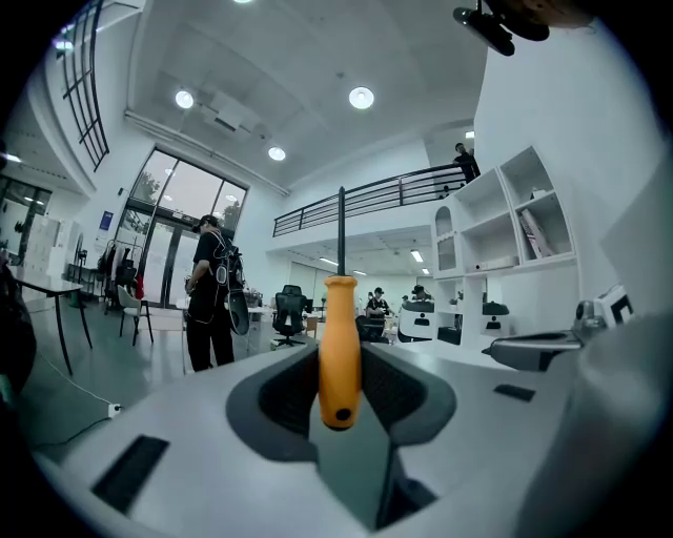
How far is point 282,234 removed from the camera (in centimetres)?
500.7

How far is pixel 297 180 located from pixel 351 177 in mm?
2437

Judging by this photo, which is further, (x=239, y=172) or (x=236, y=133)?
(x=239, y=172)

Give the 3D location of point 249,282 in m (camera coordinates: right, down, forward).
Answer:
(-2.838, 0.429, 4.688)

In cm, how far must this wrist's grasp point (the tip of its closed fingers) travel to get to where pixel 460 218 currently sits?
133.6

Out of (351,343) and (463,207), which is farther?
(463,207)

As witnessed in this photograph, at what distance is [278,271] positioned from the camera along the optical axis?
5.523m

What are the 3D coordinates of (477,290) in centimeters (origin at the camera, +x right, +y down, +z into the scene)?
(100.7, 15.8, 93.1)

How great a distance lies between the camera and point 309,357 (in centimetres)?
9.5

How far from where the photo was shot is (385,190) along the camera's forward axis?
3.322 metres

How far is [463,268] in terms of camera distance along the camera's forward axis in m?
0.926

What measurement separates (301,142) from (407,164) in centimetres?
319.0

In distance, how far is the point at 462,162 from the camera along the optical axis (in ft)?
7.903

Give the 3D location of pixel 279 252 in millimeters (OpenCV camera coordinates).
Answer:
(-2089, -566, 5378)

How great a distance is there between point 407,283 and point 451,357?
5.392 meters

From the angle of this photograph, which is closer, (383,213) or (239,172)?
(383,213)

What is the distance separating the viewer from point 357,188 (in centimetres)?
374.0

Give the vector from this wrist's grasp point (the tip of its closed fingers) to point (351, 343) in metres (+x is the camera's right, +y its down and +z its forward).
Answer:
(0.001, -0.005, -0.012)

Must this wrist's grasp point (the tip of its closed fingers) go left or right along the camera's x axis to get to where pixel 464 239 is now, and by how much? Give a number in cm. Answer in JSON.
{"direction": "right", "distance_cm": 89.9}

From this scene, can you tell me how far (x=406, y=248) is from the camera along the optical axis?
420.7 cm

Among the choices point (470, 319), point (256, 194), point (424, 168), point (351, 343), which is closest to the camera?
point (351, 343)

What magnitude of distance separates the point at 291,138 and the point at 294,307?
4.784 m

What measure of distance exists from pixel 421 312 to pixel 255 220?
542.8 centimetres

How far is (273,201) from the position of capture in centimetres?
542.1

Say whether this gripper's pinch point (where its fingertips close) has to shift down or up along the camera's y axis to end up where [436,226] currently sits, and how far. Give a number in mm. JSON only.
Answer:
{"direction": "up", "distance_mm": 416}

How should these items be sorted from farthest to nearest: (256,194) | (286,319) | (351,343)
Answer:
(256,194), (286,319), (351,343)

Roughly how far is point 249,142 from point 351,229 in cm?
431.5
